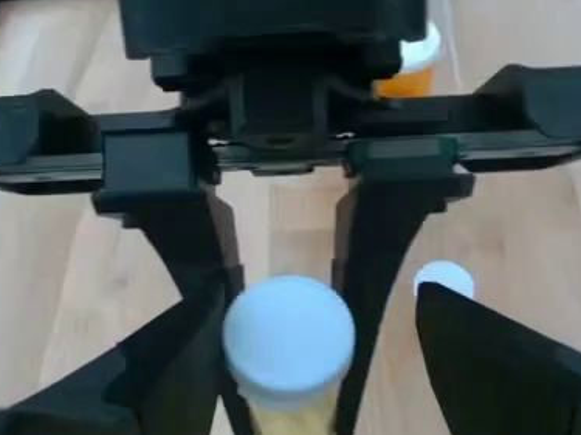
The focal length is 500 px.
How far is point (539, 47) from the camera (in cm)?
35.3
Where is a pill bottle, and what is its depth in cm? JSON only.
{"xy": [409, 84], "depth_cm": 29.3}
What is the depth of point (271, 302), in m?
0.10
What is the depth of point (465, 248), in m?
0.29
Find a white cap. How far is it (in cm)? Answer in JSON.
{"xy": [290, 321], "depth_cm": 9.9}
